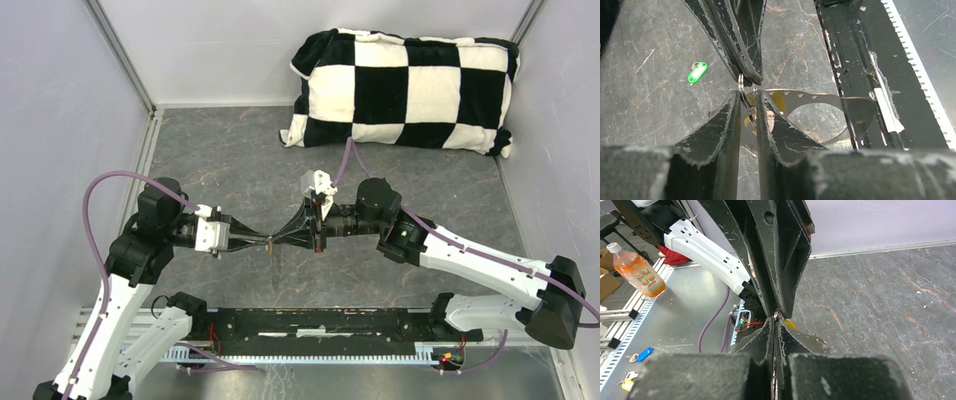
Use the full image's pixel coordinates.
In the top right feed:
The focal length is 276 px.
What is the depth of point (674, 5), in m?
0.68
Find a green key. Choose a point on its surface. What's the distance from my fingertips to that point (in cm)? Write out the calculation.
Where the fingertips would meet: pixel (747, 97), depth ≈ 14.9 cm
Green key: pixel (698, 72), depth ≈ 54.9 cm
Forward = object depth - fingertip depth = 54.9 - 14.9 = 40.0 cm
Right of the fingertips ≈ -10.4 cm
Down from the fingertips ≈ 0.2 cm
Straight-line distance = √(forward² + right² + down²) = √(40.0² + (-10.4)² + 0.2²) = 41.3 cm
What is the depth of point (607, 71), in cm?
64.1
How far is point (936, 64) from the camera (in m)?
0.41
